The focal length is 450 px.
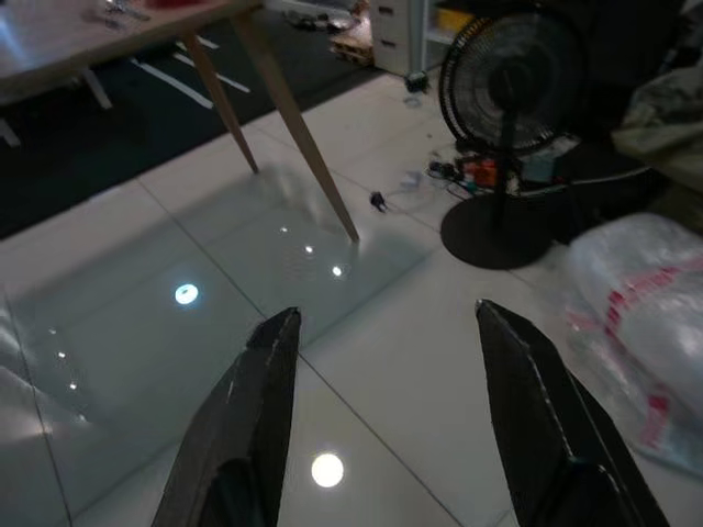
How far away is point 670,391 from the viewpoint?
28.92 inches

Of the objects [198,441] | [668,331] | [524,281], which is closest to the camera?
[198,441]

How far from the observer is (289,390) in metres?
0.095

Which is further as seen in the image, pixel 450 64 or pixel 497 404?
pixel 450 64

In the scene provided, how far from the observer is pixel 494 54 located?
0.914m

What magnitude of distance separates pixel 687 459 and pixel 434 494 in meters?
0.416

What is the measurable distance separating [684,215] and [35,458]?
4.608 ft

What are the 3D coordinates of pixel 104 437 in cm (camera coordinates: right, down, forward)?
(-53.4, 37.4, 95.2)

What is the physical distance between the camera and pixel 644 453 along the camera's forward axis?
2.514ft

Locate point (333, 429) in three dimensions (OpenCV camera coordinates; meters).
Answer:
(-0.045, 0.337, 0.901)

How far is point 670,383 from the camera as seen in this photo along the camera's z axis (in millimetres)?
711

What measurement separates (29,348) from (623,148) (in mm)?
1463

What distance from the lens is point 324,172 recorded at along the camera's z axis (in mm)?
1141

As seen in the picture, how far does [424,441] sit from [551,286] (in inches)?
19.34

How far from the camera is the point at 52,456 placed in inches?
37.14

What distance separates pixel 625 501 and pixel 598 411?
1.4cm

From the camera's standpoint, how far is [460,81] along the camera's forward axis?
0.958 metres

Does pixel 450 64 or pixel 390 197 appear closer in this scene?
pixel 450 64

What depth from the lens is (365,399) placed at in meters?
0.936

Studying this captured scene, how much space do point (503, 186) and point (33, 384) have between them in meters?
1.242

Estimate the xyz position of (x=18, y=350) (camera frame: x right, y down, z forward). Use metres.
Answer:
(-0.879, 0.232, 1.165)

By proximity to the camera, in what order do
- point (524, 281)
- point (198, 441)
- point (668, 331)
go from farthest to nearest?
point (524, 281)
point (668, 331)
point (198, 441)

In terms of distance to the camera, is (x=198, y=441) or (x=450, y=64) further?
(x=450, y=64)
